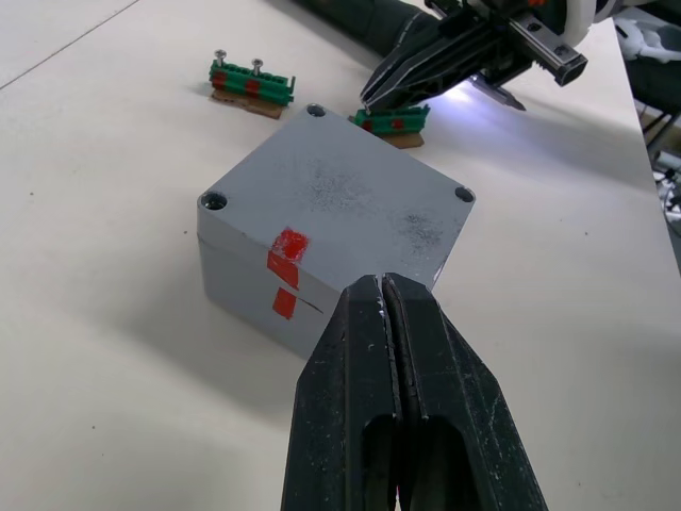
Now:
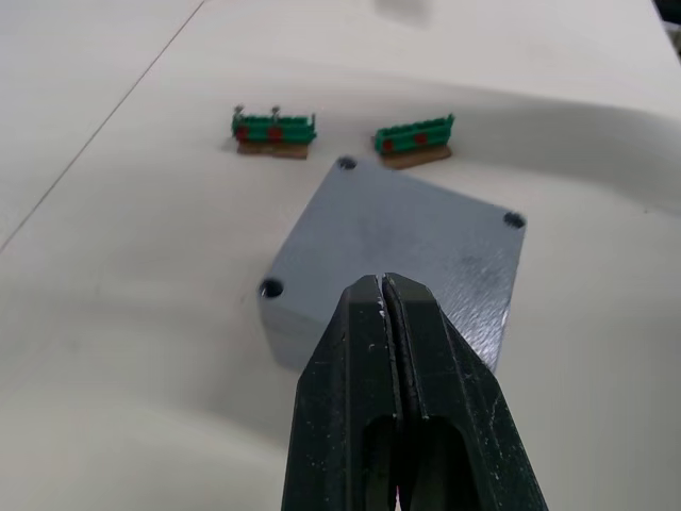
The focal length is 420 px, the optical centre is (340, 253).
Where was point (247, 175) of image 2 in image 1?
[216, 121]
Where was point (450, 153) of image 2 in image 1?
[422, 142]
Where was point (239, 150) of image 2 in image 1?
[213, 96]
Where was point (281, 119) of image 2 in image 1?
[261, 74]
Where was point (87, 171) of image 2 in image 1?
[46, 82]
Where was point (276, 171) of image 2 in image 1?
[246, 124]
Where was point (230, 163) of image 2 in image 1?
[201, 106]
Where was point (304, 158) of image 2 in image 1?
[277, 117]
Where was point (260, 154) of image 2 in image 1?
[233, 105]
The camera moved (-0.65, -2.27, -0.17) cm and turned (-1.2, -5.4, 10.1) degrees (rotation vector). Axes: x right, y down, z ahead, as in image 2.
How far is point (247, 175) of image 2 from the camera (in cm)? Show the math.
In image 1: (216, 121)
Lens distortion: small
With the camera's turn undone = (216, 121) rotated by (1.2, 5.4, -10.1) degrees = (236, 135)
Parallax in y = 135 - 175 = -40 px
Pixels from centre = 135 - 253 = -118 px
Depth = (focal length × move down - pixels from centre × move ahead) / parallax = (420 × (-2.27) - (-118) × (-0.17)) / (-40) = (-953.4 - 20.06) / (-40) = -973.46 / (-40) = 24.3 cm
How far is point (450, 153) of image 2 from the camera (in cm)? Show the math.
In image 1: (422, 142)
Lens distortion: small
With the camera's turn undone = (422, 142) rotated by (1.2, 5.4, -10.1) degrees = (442, 114)
Parallax in y = 114 - 153 = -39 px
Pixels from centre = 114 - 253 = -139 px
Depth = (focal length × move down - pixels from centre × move ahead) / parallax = (420 × (-2.27) - (-139) × (-0.17)) / (-39) = (-953.4 - 23.63) / (-39) = -977.03 / (-39) = 25.1 cm
